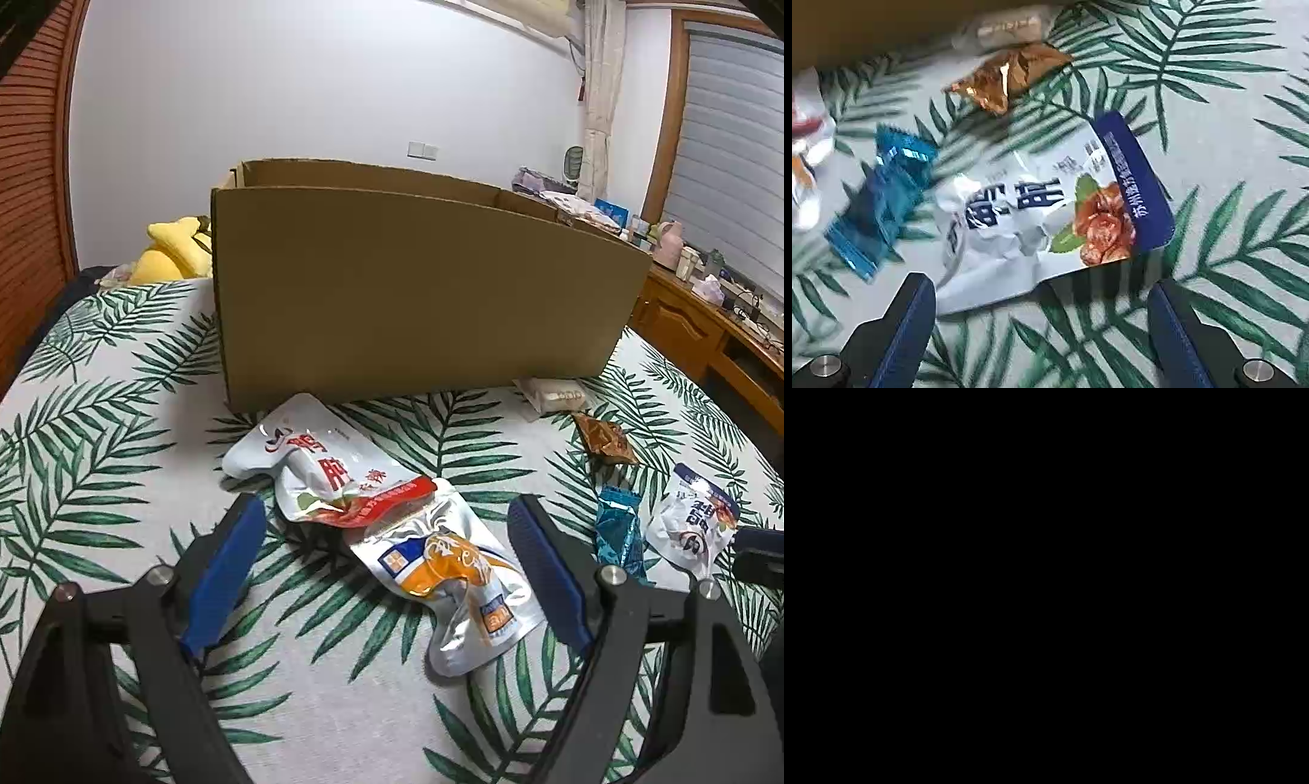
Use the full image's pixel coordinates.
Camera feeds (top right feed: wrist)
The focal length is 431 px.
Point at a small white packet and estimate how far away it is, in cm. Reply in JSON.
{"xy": [1010, 26], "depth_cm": 23.7}
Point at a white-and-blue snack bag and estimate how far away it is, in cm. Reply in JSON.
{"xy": [1052, 212], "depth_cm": 14.0}
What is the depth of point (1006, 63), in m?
0.202
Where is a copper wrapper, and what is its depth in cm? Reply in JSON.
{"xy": [1007, 75], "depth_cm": 19.9}
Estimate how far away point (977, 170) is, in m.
0.189
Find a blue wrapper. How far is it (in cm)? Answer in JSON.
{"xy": [885, 198], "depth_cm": 17.7}
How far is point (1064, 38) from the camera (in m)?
0.235
